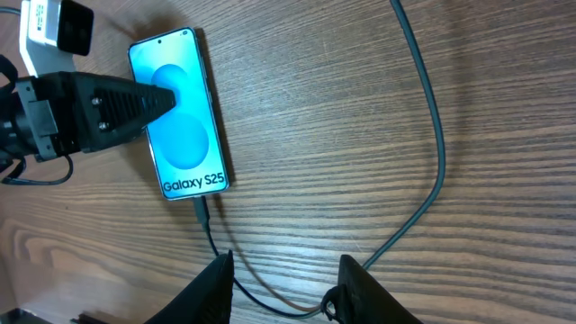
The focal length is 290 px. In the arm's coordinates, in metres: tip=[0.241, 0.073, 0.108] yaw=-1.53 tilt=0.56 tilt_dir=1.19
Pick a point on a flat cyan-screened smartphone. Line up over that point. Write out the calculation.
Flat cyan-screened smartphone: at (184, 144)
Going straight down, the gripper lands at: (374, 181)
Offset right in the picture ≈ -0.167 m
Offset up in the picture ≈ 0.014 m
Picture right, in the arm's axes = (cos(yaw), sin(yaw)) = (cos(-1.53), sin(-1.53)) = (0.041, -0.999)
Picture up, in the arm's axes = (-sin(yaw), cos(yaw)) = (0.999, 0.041)
Move = offset right × picture right + offset up × picture up = -0.167 × (0.041, -0.999) + 0.014 × (0.999, 0.041) = (0.007, 0.167) m
New position = tip + move = (0.241, 0.073) + (0.007, 0.167) = (0.248, 0.240) m
Length of the move = √(0.007² + 0.167²) = 0.167 m
Lined up to begin with (within 0.02 m)? 0.167 ≥ 0.02, so no
